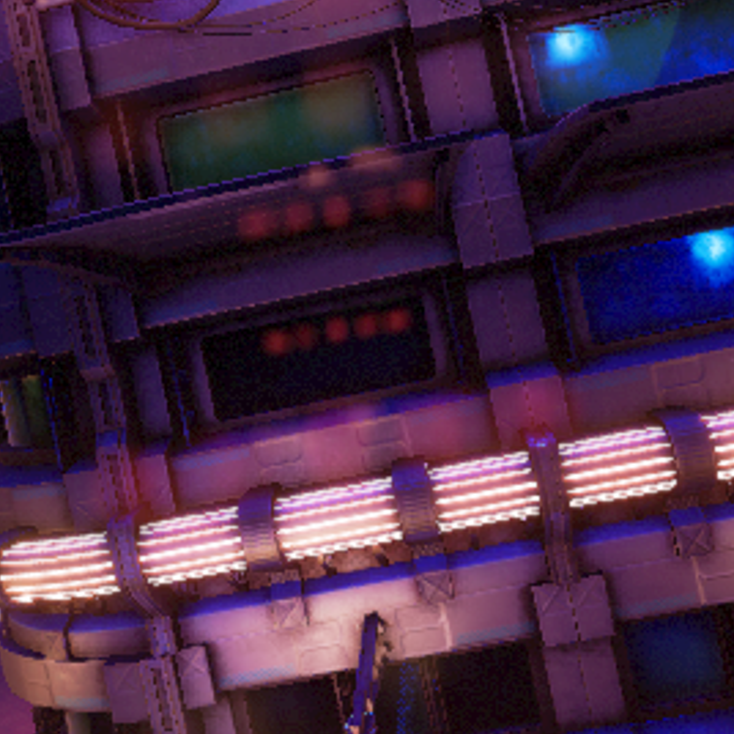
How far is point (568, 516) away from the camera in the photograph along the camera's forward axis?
10245 mm

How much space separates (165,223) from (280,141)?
3.89 m

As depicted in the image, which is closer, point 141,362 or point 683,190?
point 683,190

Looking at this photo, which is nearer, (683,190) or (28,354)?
(683,190)

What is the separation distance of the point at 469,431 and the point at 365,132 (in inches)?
162

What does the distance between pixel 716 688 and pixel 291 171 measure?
9325 mm

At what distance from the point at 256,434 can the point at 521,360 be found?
353 cm

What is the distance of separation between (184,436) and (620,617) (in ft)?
19.2

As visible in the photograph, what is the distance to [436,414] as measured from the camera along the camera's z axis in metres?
11.0

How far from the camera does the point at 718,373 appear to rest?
10808 millimetres

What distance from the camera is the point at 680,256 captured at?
1137cm

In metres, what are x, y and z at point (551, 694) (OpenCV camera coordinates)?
(2.32, 4.09, 11.77)

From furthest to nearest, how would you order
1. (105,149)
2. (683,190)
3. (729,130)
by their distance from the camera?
(105,149)
(683,190)
(729,130)

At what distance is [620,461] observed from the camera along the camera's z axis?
10.1 m

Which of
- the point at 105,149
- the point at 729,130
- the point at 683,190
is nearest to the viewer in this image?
the point at 729,130

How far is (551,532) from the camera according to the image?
10532 mm

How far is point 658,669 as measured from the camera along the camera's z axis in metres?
12.0

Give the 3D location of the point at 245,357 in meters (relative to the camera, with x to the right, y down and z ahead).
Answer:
(-1.66, -0.19, 11.78)

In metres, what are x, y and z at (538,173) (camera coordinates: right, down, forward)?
(1.97, -2.29, 10.08)

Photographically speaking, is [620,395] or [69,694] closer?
[620,395]

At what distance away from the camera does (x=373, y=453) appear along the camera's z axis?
1111 cm

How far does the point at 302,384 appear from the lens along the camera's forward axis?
38.7 feet

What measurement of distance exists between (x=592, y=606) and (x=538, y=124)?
6.01 metres
